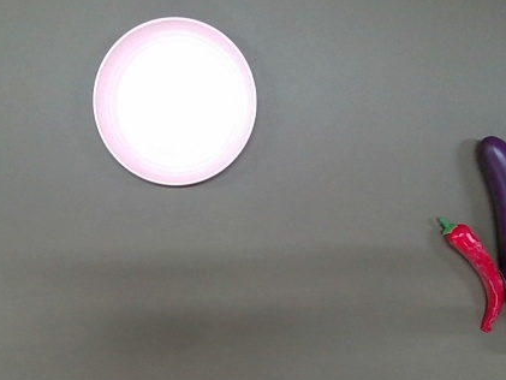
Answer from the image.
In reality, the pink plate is 19.5 cm wide.
